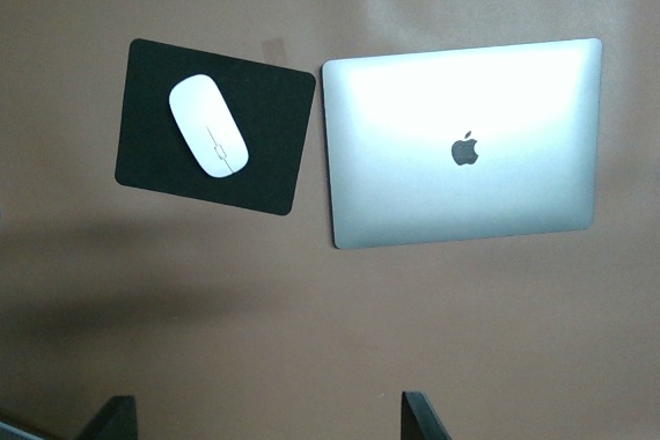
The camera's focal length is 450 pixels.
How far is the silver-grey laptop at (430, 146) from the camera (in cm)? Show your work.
True size ~ 30.2 cm
Opposite edges: (328, 155), (597, 133)
Apparent size = sqrt((597 - 328)**2 + (155 - 133)**2) = 270 px
Depth = focal length * true size / apparent size = 450 * 30.2 / 270 = 50.3 cm
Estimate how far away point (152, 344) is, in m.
0.562
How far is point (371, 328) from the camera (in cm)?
55.5
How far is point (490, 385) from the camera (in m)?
0.572
